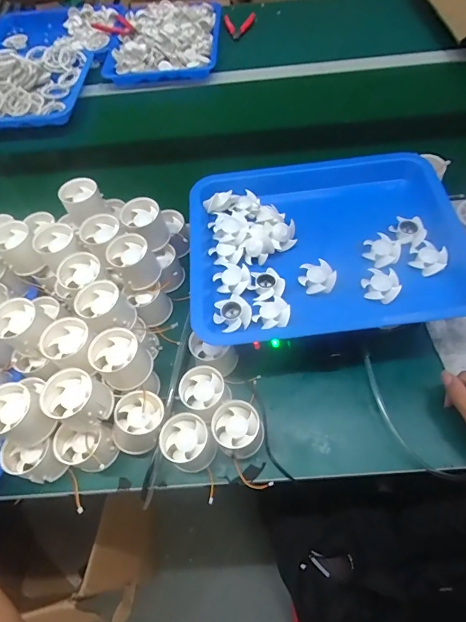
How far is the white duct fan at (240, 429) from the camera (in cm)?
42.8
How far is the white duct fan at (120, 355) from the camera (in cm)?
41.7
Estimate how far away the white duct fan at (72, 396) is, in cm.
39.6
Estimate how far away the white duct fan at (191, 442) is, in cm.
42.3
